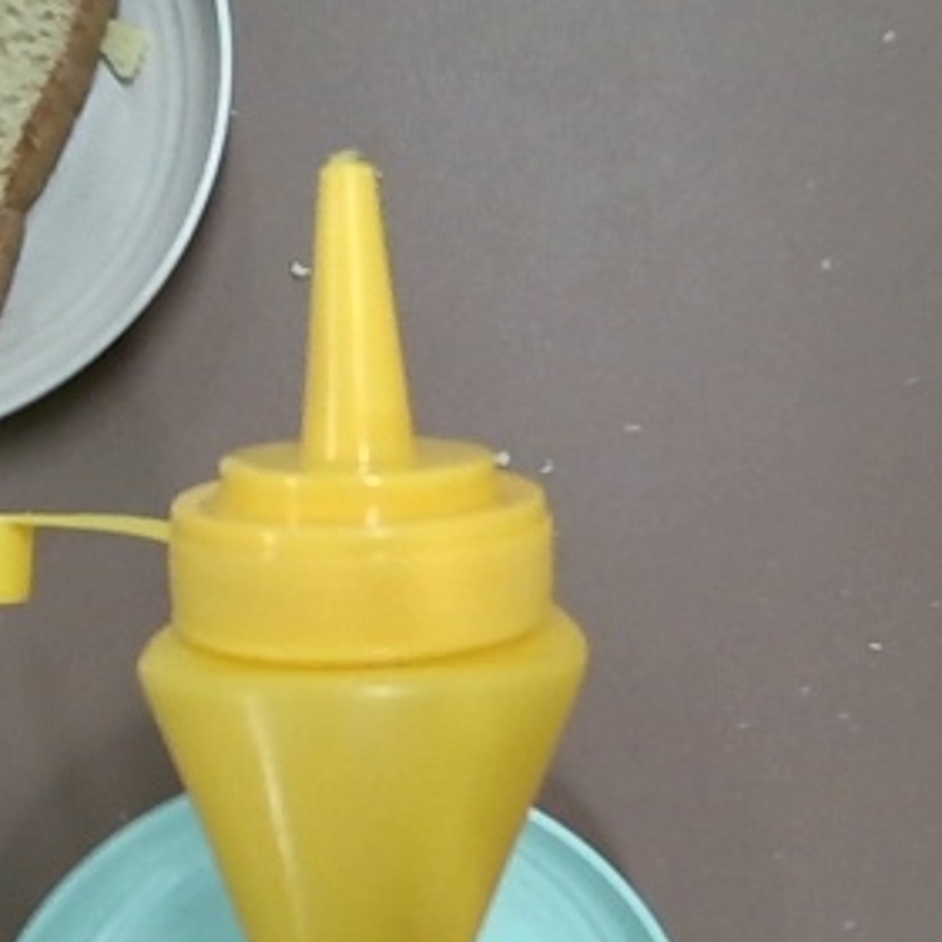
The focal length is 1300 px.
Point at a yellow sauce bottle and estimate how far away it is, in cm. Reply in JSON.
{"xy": [363, 665], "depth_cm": 11.2}
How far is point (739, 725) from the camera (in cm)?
37.6
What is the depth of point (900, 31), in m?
0.372
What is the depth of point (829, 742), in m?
0.378
